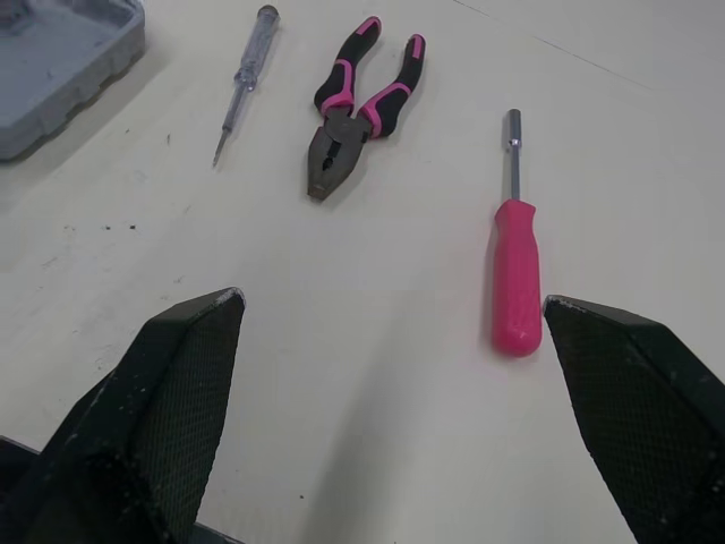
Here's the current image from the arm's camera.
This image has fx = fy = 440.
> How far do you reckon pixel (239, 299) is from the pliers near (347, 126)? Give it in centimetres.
Straight-line distance, pixel (239, 299) to the pliers near (347, 126): 16.5 centimetres.
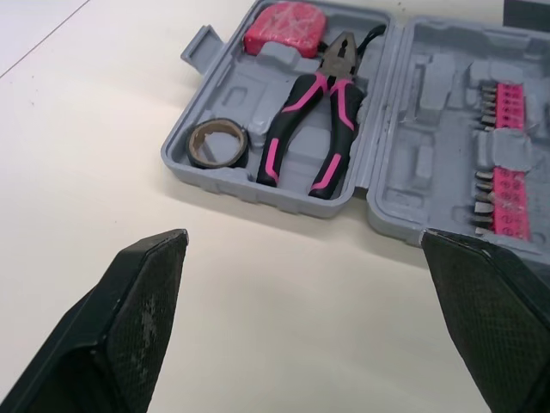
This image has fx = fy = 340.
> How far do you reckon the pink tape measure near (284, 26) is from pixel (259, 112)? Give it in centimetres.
Straight-line distance, the pink tape measure near (284, 26) to pixel (259, 112): 9.3 centimetres.
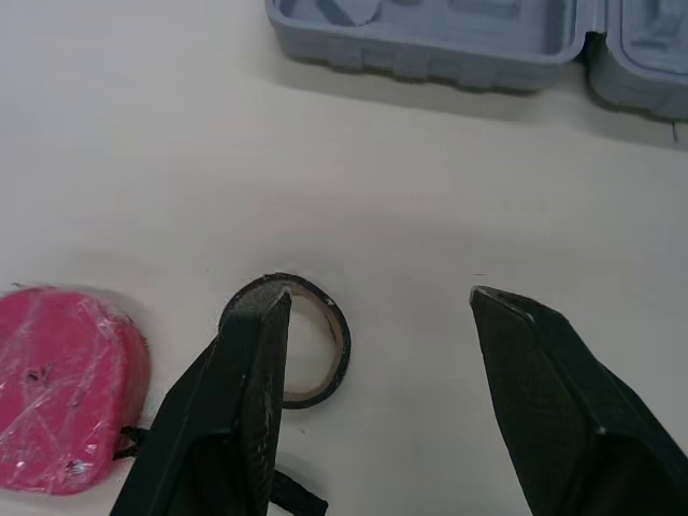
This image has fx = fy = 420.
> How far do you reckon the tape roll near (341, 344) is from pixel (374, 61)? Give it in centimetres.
Straight-line distance, the tape roll near (341, 344) to pixel (374, 61): 10.8 centimetres.
